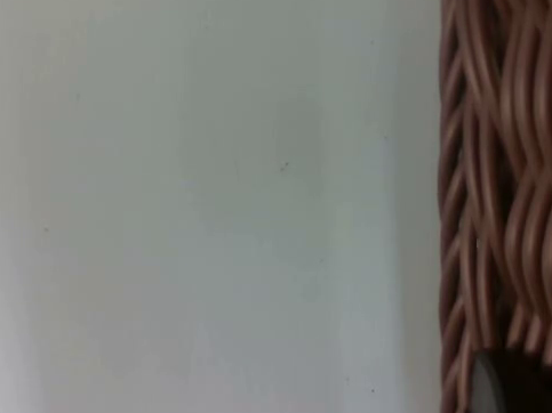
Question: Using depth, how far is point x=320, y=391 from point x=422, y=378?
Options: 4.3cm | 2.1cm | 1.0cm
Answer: 4.3cm

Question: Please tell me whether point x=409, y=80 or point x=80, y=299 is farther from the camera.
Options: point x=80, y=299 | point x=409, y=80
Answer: point x=409, y=80

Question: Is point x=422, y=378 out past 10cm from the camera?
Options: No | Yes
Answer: Yes

